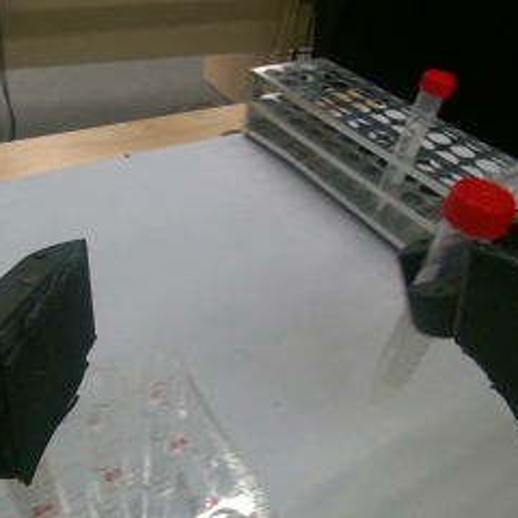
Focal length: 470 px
> Looking from the metal test-tube rack @ (326, 119) in the image, is the red cap @ (480, 208) up or down?
down
> Moving the red cap @ (480, 208) so it sits at the metal test-tube rack @ (326, 119): farther from the camera, or closer to the camera?
farther
> With fingers that open to 0.0085m, is the red cap @ (480, 208) too wide for the gripper to close around it?
yes
> Should the red cap @ (480, 208) be moved right or left so that it lands in the horizontal middle of the photo?
left
